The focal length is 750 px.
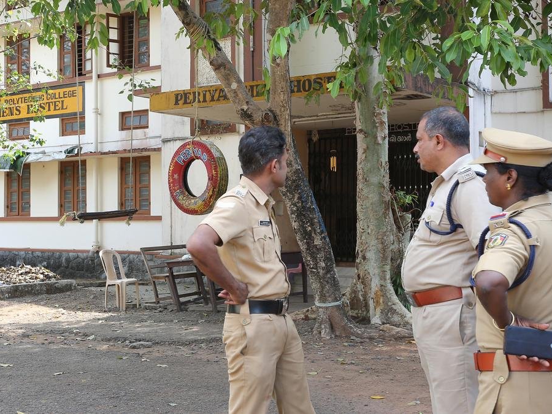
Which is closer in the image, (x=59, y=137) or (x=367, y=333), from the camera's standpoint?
(x=367, y=333)

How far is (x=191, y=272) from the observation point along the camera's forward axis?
1139 centimetres

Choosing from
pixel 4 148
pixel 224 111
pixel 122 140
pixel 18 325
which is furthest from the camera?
pixel 122 140

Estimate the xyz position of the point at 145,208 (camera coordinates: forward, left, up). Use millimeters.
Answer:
(16952, 2947, -41)

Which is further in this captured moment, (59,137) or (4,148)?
(59,137)

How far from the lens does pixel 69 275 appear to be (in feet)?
58.3

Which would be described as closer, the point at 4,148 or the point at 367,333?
the point at 367,333

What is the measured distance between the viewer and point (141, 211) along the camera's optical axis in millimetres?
16951

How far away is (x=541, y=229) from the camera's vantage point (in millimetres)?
2587

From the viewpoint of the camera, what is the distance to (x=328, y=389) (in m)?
6.17

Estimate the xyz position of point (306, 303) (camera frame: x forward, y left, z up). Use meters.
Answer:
(11.60, -0.47, -1.49)

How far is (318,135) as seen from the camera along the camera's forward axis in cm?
1415

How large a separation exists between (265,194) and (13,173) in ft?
56.0

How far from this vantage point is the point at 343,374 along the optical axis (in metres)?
6.71

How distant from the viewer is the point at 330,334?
8.23 m

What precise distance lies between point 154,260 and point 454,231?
1205cm

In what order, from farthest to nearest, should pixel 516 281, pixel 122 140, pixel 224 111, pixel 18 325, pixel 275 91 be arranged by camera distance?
pixel 122 140, pixel 224 111, pixel 18 325, pixel 275 91, pixel 516 281

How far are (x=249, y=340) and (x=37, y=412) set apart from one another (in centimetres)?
274

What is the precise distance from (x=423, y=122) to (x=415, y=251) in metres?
0.60

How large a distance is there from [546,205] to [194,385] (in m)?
4.27

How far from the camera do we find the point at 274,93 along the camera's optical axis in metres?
8.23

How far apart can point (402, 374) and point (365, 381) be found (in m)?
0.46

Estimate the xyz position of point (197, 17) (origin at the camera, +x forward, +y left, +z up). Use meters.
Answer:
(7.91, 0.82, 1.99)
